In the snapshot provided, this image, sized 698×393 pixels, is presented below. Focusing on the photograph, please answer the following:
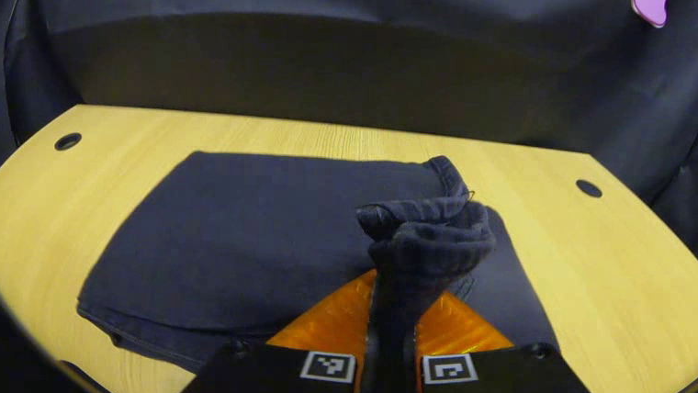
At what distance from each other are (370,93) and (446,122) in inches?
5.19

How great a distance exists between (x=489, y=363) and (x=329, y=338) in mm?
54

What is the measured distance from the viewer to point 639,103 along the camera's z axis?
0.354 metres

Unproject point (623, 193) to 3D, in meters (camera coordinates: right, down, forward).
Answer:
(0.497, 0.015, 0.368)

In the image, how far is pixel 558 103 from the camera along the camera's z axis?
376 mm

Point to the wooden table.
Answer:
(626,282)

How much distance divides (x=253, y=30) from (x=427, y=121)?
28.9 cm

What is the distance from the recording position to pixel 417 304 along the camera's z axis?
0.366 ft

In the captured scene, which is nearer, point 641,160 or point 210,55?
point 210,55

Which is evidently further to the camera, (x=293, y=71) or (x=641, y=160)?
(x=641, y=160)

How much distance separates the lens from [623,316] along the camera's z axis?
0.591ft

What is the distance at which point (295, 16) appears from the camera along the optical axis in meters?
0.289

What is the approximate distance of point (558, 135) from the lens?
0.430 m

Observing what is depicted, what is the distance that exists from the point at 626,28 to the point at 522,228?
45.0cm

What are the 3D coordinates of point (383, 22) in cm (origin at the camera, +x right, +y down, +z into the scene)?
(3.2, -23.3, 29.1)

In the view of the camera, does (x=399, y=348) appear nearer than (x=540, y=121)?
Yes

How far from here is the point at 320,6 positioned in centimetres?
27.9

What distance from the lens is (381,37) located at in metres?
0.307
